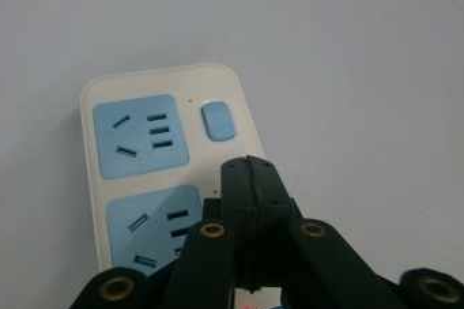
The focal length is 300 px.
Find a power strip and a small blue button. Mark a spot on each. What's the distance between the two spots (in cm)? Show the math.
Power strip: pixel (168, 124), depth ~ 12.2 cm
Small blue button: pixel (218, 121), depth ~ 12.5 cm
Offset in the image plane ~ 2.1 cm
Depth offset = 12.5 - 12.2 = 0.3 cm
Distance = sqrt(offset in the image plane**2 + depth offset**2) = sqrt(2.1**2 + 0.3**2) = 2.1 cm
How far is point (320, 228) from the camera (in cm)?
7.4
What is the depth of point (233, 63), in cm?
17.6
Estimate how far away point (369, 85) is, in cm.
18.5
